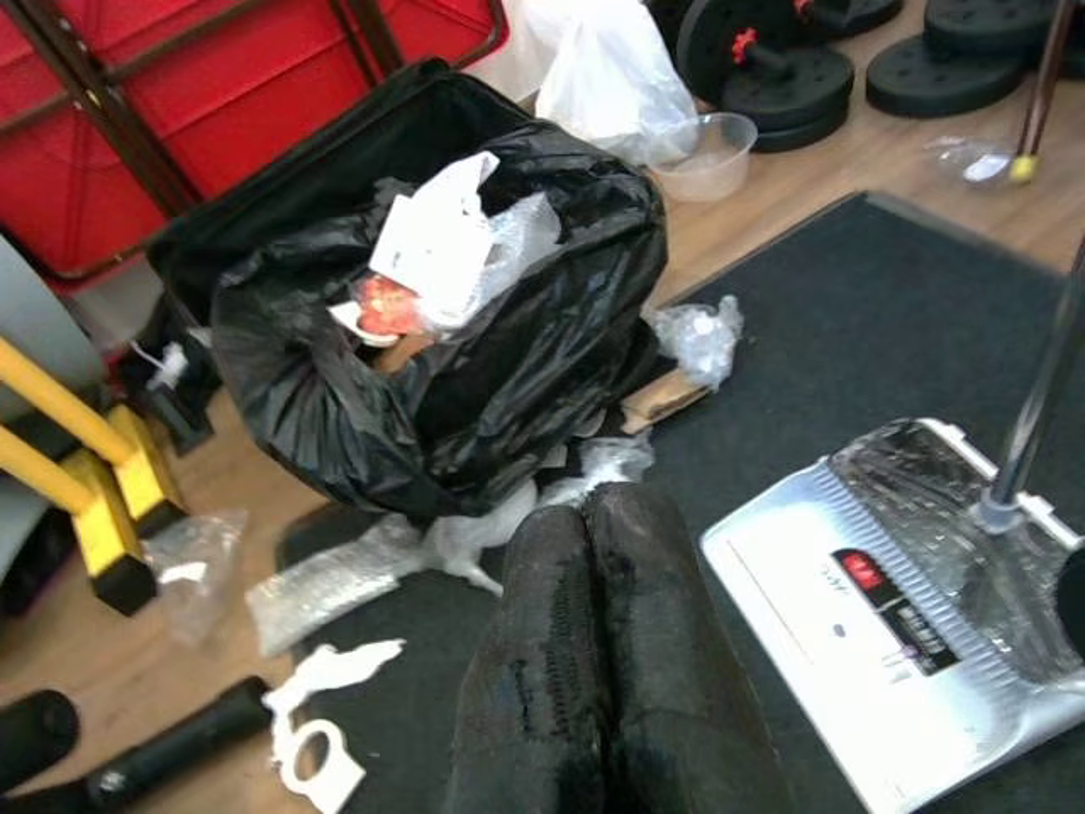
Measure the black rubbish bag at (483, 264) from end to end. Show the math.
True span: about 49.1 cm
Endpoints: (245, 422), (629, 169)
Span in pixels = sqrt((629 - 245)^2 + (422 - 169)^2) = 460 px
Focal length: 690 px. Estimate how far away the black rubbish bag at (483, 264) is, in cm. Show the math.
Depth = focal length * true span / span in pixels = 690 * 49.1 / 460 = 73.7 cm
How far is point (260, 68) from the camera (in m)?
1.04
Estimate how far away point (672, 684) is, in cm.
6.2
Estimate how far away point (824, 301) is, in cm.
85.9
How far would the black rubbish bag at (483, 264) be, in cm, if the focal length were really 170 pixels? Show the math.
Depth = focal length * true span / span in pixels = 170 * 49.1 / 460 = 18.1 cm
